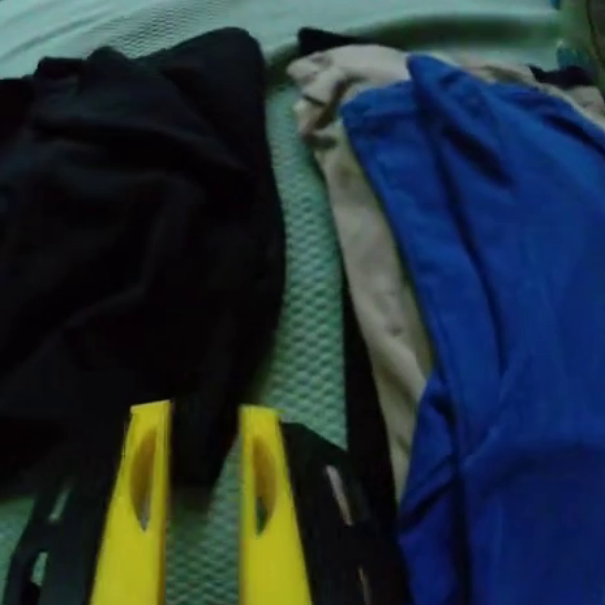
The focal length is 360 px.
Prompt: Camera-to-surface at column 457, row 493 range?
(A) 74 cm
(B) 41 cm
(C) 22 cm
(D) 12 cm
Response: D

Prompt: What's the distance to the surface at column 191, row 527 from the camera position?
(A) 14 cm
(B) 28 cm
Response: A

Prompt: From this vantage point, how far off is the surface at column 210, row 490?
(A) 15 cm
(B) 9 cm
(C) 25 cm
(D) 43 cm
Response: A

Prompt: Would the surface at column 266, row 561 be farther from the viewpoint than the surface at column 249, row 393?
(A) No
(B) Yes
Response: A

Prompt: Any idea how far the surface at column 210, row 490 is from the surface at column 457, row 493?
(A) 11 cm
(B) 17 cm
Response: A

